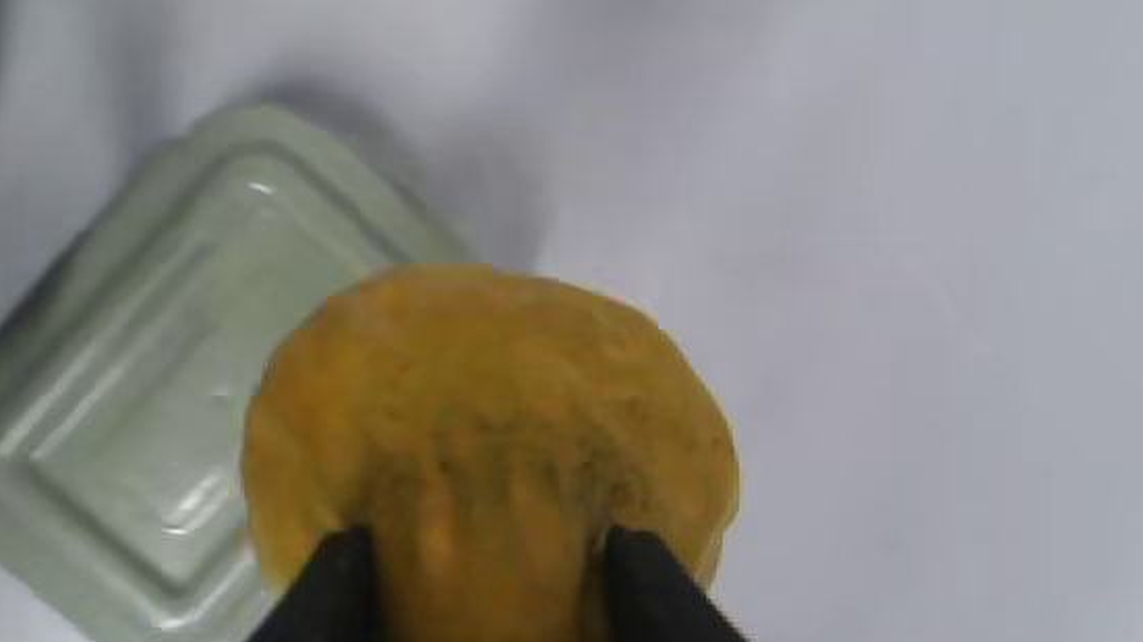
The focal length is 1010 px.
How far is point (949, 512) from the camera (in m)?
0.346
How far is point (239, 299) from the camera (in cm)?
26.2
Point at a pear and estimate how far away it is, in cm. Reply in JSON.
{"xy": [491, 429], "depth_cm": 12.0}
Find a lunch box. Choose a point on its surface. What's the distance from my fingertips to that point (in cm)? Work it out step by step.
Where the fingertips would meet: at (487, 604), depth ≈ 12.1 cm
Lunch box: at (143, 429), depth ≈ 26.4 cm
Forward = object depth − fingertip depth = 26.4 − 12.1 = 14.3 cm
Right of the fingertips ≈ -9.0 cm
Down from the fingertips ≈ -1.5 cm
Straight-line distance = √(forward² + right² + down²) = √(14.3² + (-9.0)² + (-1.5)²) = 17.0 cm
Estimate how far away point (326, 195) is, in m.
0.261
